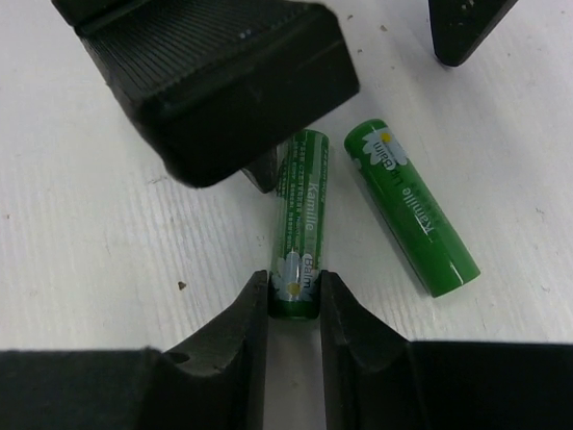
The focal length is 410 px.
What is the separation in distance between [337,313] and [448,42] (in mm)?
121

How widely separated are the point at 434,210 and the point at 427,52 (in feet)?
0.253

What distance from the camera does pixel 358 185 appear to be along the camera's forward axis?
161 mm

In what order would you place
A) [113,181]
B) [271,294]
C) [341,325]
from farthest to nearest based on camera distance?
1. [113,181]
2. [271,294]
3. [341,325]

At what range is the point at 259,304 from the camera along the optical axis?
125 millimetres

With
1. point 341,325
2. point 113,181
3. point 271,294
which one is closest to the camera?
point 341,325

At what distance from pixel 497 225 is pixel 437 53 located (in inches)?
2.99

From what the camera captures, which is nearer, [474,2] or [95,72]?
[474,2]

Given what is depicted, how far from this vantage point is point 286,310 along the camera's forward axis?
135 mm

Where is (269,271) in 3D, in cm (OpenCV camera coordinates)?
(-0.6, 2.0, 14.7)

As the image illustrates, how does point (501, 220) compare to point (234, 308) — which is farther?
point (501, 220)

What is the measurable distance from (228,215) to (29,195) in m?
0.082

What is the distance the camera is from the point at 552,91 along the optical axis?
16.8cm

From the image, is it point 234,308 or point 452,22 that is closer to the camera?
point 234,308

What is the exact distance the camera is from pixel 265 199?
16.1 centimetres

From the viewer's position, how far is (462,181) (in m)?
0.160

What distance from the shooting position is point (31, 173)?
169 millimetres

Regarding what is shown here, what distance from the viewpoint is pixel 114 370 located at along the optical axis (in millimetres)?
40

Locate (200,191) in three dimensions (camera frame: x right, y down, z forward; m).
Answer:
(-0.034, -0.009, 0.164)

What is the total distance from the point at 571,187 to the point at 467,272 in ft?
0.207

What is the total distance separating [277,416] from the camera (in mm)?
141

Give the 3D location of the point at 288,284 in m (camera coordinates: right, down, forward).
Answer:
(0.001, 0.023, 0.136)

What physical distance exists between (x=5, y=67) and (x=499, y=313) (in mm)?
229
